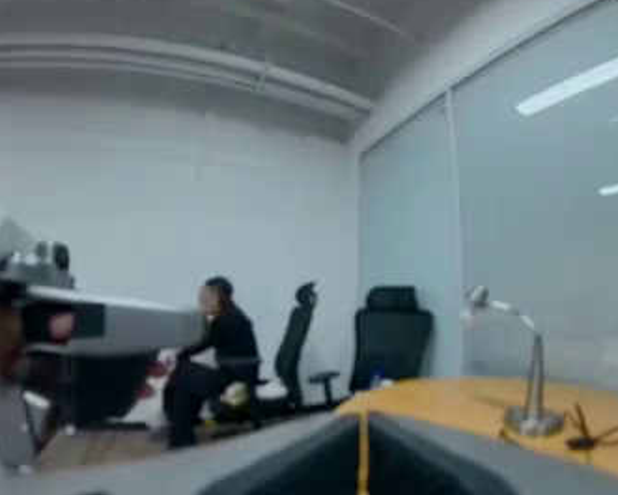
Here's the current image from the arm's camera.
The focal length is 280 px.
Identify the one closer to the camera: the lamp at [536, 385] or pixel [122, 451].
The lamp at [536, 385].
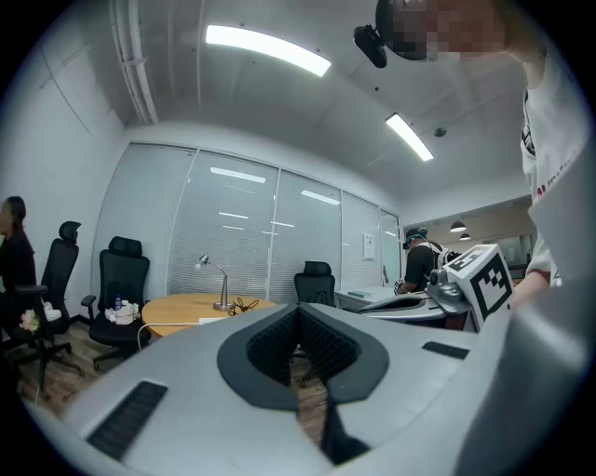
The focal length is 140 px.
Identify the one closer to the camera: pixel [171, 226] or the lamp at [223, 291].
The lamp at [223, 291].
